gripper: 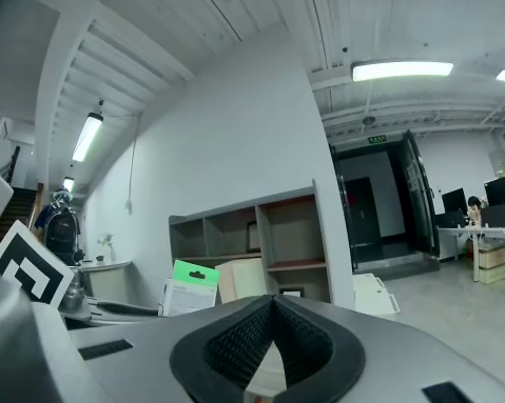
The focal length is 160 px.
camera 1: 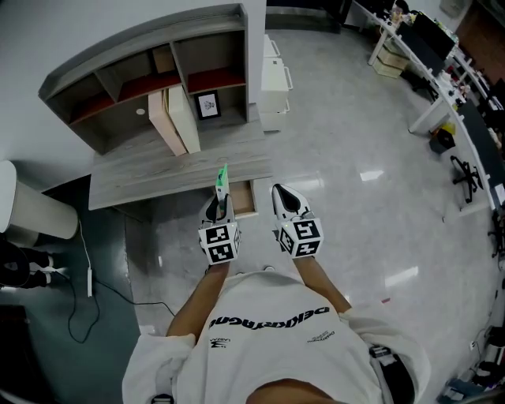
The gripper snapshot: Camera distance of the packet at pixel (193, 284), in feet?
~0.6 ft

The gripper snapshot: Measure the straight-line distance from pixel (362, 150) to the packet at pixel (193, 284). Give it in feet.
~11.8 ft

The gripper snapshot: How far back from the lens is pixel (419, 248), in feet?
~6.6 ft

